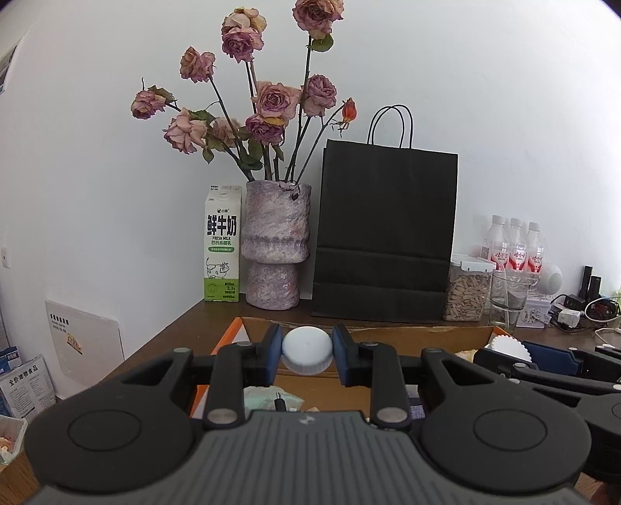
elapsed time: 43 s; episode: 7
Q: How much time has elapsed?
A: 43 s
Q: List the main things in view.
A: Vase of flowers, milk carton, black paper bag, clear bottles, plastic container, open cardboard box, cables, gripper.
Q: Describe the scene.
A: A dark gripper holds a round white object above an open cardboard box on a wooden table. Behind it stand a vase of dusty pink flowers, a carton, a paper bag and some clear bottles against a white wall.
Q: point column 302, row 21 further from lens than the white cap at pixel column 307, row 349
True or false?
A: true
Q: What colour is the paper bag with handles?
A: The paper bag is black.
